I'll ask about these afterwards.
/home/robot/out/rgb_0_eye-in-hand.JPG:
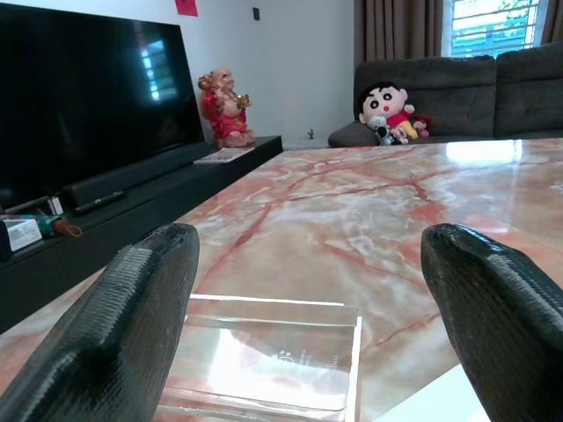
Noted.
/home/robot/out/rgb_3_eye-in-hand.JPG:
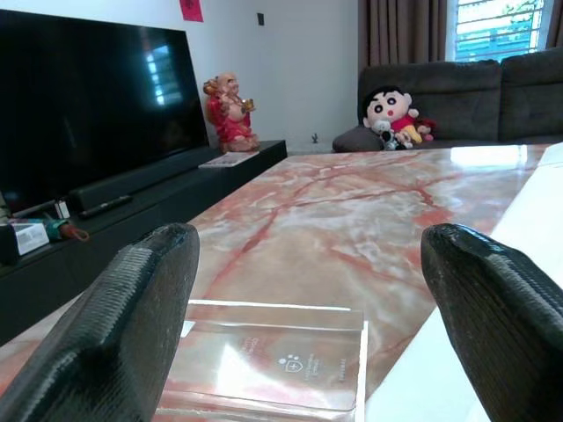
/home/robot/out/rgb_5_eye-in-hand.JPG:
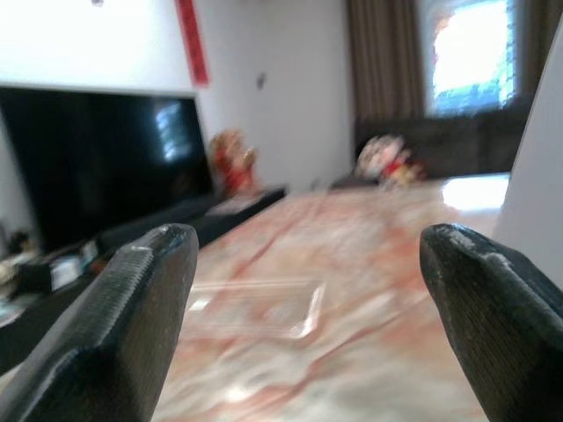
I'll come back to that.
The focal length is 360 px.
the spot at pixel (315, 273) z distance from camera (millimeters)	466
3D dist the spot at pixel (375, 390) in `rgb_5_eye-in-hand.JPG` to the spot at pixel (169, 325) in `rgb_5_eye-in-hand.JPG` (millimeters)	223
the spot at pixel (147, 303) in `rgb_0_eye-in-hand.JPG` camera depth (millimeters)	65
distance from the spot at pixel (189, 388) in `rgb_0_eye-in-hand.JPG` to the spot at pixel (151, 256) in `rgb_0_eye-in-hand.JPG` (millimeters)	209
